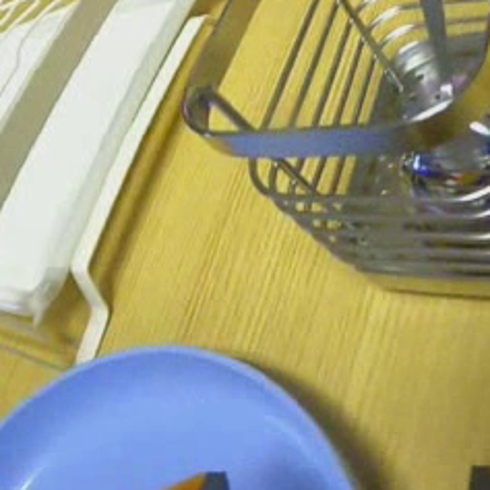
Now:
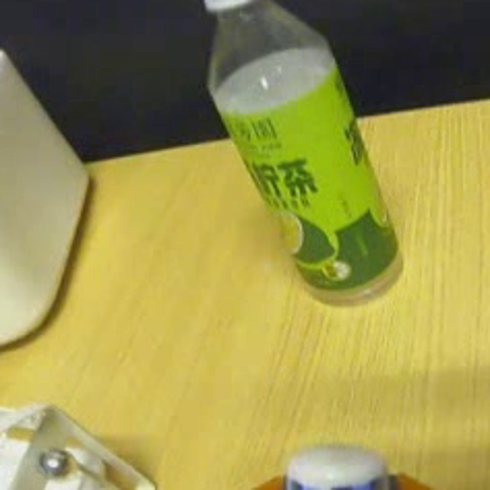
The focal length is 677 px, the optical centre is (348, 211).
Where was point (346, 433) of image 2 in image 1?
out of view
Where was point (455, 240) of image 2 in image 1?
out of view
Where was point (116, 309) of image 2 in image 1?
out of view
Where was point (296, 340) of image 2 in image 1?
out of view
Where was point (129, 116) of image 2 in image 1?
out of view
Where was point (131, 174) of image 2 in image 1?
out of view
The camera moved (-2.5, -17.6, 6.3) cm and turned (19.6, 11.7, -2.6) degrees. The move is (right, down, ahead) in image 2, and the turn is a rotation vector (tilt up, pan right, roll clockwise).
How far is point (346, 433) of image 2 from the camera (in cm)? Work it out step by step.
Same point in image 1: out of view, so can't triangulate
Estimated depth ~ 29.9 cm
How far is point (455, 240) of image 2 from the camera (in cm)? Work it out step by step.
Same point in image 1: out of view, so can't triangulate
Estimated depth ~ 38.1 cm
